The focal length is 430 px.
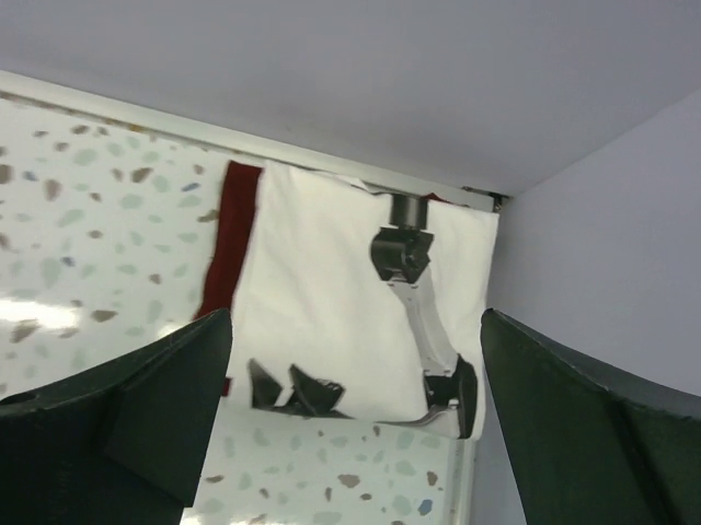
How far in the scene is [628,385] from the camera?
87 millimetres

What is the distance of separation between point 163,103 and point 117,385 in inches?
15.82

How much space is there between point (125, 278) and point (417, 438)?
0.31 meters

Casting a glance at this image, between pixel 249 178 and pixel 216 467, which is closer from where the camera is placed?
pixel 216 467

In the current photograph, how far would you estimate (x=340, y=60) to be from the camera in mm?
328

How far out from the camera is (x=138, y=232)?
0.39m

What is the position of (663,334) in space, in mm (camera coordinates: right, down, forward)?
(214, 46, 300)

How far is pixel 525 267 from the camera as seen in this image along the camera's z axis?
46.9 cm

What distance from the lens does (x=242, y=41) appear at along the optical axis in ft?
1.05

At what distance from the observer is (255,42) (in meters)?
0.32

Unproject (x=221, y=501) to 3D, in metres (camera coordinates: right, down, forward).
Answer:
(-0.119, 0.201, 0.369)

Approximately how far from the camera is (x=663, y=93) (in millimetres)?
317

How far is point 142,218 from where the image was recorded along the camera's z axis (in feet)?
1.30

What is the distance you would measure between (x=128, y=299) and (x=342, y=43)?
28.1 centimetres

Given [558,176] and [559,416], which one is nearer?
[559,416]

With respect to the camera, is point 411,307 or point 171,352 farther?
point 411,307

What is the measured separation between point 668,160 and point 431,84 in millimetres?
190

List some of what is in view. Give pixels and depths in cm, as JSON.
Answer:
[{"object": "white shirt", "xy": [318, 273], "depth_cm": 37.8}]
